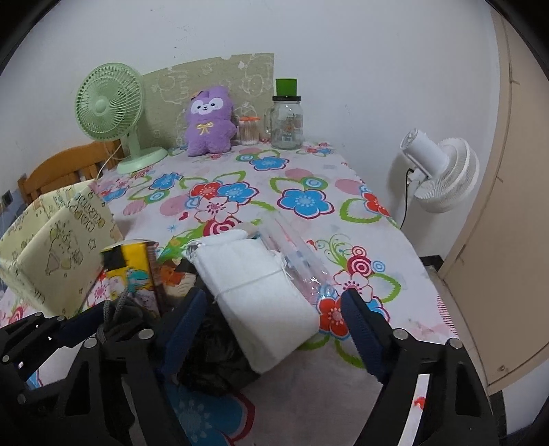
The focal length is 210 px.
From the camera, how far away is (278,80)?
1.332 ft

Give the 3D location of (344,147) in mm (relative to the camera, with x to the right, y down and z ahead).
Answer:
(242, -297, 640)

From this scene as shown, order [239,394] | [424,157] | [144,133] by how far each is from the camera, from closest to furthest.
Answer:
[239,394], [424,157], [144,133]

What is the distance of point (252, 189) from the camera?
0.334m

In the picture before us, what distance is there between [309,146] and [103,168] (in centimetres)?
78.0

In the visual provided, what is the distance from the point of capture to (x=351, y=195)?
12.48 inches

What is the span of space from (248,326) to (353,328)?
58 millimetres

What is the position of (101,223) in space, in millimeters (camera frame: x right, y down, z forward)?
(-210, -15, 197)

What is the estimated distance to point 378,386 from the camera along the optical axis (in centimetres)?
10.9

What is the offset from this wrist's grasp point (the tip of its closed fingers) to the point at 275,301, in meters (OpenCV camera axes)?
(0.001, 0.006, 0.002)

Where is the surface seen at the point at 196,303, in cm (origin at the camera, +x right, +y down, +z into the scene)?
(-3.9, 3.5, 9.9)

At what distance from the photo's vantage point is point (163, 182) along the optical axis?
385 mm

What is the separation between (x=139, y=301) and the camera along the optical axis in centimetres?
12.9

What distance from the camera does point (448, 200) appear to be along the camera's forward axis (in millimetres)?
447

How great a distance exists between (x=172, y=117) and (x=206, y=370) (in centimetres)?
70.0

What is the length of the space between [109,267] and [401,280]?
0.268 meters

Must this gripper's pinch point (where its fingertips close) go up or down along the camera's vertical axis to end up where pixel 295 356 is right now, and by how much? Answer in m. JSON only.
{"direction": "down", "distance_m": 0.053}

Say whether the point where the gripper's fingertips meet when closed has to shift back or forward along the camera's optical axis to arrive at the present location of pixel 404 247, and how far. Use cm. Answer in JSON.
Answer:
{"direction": "forward", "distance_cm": 9.2}

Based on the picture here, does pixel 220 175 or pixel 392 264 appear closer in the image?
pixel 392 264

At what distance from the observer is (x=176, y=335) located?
0.239ft

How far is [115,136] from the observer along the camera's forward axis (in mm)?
388

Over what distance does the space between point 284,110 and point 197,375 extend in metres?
0.521

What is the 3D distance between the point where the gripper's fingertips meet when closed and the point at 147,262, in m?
0.095

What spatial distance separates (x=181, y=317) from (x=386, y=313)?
16.3 cm

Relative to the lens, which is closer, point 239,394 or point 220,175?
point 239,394

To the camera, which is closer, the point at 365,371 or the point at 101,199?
the point at 365,371

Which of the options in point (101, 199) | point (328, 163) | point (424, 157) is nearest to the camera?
point (101, 199)
